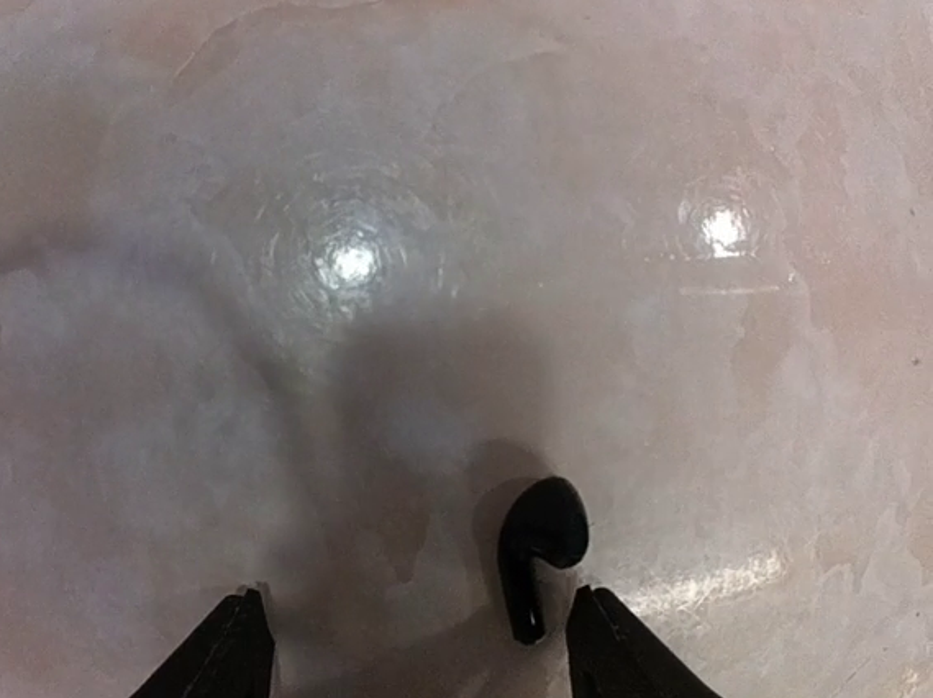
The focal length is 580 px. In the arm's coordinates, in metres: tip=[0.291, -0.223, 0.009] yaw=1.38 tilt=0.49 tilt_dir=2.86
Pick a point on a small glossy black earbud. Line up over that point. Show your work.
Small glossy black earbud: pixel (545, 526)
Spot straight below the gripper: (416, 612)
Offset right in the picture ≈ 0.023 m
Offset up in the picture ≈ 0.017 m
Picture right, in the arm's axes = (cos(yaw), sin(yaw)) = (cos(1.38), sin(1.38)) = (0.190, 0.982)
Picture up, in the arm's axes = (-sin(yaw), cos(yaw)) = (-0.982, 0.190)
Move = offset right * picture right + offset up * picture up = 0.023 * (0.190, 0.982) + 0.017 * (-0.982, 0.190) = (-0.012, 0.026) m
Goal = tip + move = (0.291, -0.223) + (-0.012, 0.026) = (0.279, -0.197) m
Length of the move = sqrt((-0.012)^2 + 0.026^2) = 0.029 m
Lined up to begin with (within 0.02 m)? 0.029 >= 0.02, so no
